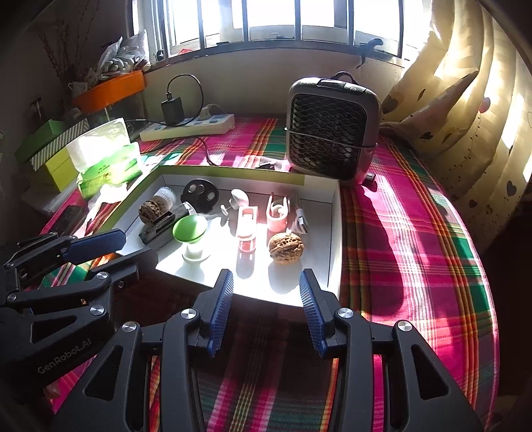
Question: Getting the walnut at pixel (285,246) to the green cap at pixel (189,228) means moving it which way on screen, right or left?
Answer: left

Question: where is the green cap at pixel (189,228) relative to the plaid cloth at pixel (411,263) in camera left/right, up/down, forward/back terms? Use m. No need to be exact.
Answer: 0.22 left; 0.04 up; 0.00 forward

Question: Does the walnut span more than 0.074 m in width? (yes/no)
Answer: no

